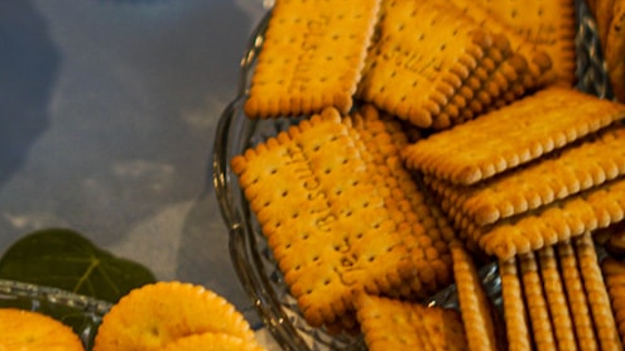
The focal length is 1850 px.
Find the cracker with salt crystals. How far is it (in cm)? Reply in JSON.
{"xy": [511, 134], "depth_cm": 44.4}
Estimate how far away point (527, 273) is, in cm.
42.6
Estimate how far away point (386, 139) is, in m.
0.461
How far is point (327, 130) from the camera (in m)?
0.458
